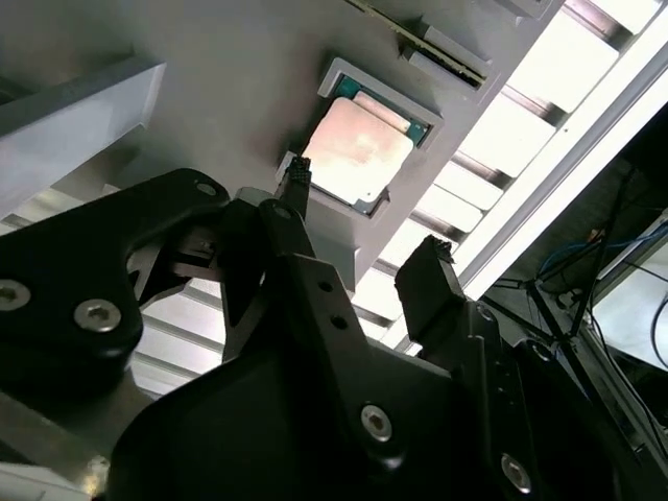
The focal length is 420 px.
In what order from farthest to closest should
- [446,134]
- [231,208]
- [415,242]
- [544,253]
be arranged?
[544,253] → [415,242] → [446,134] → [231,208]

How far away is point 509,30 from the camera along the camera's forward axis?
17.6 centimetres

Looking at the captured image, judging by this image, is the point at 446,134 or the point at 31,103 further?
the point at 446,134

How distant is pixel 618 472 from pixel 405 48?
166 mm

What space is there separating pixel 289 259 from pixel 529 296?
50.44 inches

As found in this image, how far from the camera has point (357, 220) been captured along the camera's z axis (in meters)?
0.232

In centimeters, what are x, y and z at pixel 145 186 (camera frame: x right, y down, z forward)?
(-4.4, -1.5, 9.7)

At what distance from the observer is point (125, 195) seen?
0.091 metres

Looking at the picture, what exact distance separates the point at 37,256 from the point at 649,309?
1483mm

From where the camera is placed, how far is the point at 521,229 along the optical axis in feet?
0.784

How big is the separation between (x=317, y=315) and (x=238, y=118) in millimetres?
152

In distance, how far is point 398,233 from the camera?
0.799ft

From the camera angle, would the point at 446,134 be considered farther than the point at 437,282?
Yes

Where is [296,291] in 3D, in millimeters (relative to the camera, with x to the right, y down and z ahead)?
(-7, 9, 83)

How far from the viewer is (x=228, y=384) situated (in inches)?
2.59

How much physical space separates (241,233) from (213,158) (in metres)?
0.121

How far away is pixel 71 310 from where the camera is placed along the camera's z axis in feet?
0.204

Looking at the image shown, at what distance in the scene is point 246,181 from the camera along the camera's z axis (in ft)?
0.724

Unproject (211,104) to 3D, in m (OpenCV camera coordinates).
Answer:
(-0.058, -0.069, 0.199)

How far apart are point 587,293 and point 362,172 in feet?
3.284

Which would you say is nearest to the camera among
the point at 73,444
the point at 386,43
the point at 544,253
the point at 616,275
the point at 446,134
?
the point at 73,444

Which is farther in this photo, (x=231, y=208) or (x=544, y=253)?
(x=544, y=253)

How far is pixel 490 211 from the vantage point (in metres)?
0.234
